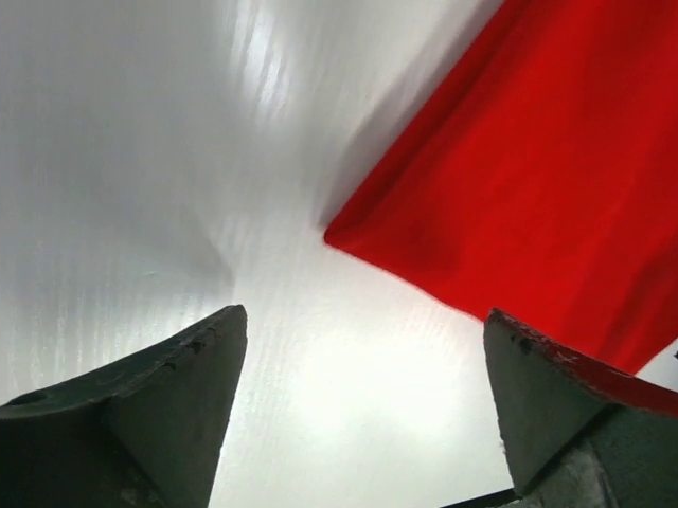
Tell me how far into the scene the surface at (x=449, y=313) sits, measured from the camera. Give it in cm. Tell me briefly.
Estimated at 21.1cm.

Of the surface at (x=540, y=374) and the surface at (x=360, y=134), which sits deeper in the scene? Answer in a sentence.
It would be the surface at (x=360, y=134).

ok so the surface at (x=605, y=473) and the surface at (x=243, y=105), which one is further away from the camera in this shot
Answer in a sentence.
The surface at (x=243, y=105) is further away.

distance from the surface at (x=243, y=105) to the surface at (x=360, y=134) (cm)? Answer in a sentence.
My estimate is 3.8cm.

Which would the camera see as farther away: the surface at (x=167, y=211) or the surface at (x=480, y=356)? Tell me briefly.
The surface at (x=480, y=356).

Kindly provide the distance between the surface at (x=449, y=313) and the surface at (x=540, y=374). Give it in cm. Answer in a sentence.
It's about 11.4cm.

